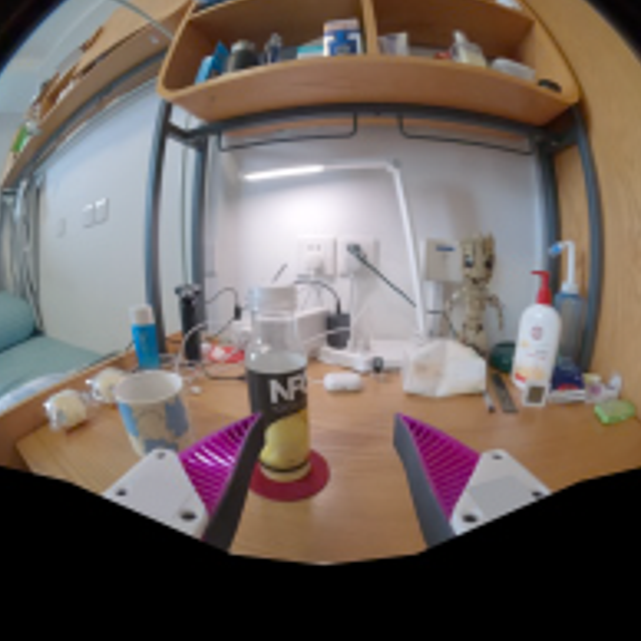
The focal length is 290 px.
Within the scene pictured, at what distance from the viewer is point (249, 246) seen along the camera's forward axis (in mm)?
657

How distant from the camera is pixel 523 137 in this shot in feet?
1.445

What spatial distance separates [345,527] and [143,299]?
855mm

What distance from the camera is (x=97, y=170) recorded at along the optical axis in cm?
72.9

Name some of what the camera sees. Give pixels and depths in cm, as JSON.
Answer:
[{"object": "red cap", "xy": [543, 295], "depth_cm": 35.0}, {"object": "small bottle", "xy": [282, 408], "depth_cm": 22.1}, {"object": "round red coaster", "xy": [299, 490], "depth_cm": 23.8}, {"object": "wooden table", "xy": [345, 503], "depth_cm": 22.0}, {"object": "pale grey cup", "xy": [153, 408], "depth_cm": 23.0}]

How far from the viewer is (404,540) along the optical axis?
0.169 metres

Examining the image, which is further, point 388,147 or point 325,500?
point 388,147

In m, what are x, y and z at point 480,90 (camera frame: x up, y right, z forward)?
(0.381, 0.270, 0.303)

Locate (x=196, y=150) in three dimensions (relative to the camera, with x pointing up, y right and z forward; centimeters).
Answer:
(41.5, -31.1, 57.5)

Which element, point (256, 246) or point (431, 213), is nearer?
point (431, 213)

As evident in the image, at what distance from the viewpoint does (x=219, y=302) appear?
0.699 metres

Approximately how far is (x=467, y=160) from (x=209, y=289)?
0.699m

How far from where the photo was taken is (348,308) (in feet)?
2.102

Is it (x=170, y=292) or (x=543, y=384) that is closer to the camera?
(x=543, y=384)

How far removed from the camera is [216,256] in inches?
26.82

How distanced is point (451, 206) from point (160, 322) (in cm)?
65.7

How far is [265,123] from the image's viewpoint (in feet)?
1.586

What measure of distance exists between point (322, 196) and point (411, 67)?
353 millimetres
